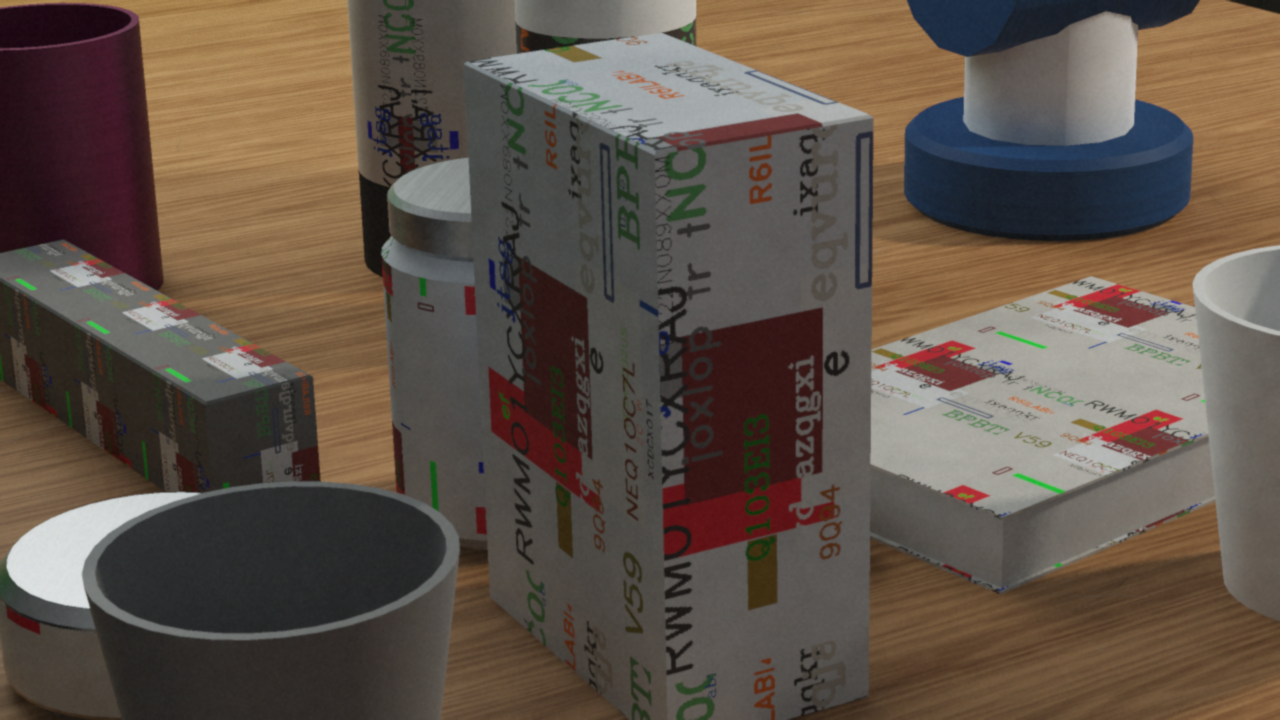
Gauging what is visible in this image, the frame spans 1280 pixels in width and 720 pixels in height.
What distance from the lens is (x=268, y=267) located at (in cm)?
104.7

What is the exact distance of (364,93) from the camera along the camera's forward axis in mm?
1008

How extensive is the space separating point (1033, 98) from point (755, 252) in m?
0.464

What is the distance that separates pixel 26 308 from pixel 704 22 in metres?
0.639

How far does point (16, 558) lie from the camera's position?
0.698 meters

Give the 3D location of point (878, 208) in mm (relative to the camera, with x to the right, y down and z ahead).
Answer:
(104, -66, 1104)

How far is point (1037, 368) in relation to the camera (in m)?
0.845

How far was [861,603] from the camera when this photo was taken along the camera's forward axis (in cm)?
67.2

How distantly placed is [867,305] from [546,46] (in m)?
0.299

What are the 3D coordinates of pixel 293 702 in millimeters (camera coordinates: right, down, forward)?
(-75, 74, 547)

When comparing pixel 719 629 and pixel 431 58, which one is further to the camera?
pixel 431 58

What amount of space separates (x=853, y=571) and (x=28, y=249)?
0.402m

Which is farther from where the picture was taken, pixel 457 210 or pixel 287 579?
pixel 457 210

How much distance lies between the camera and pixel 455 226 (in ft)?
2.431

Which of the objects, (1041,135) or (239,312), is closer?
(239,312)

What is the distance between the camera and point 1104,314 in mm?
894

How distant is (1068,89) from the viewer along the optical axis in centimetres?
105.4
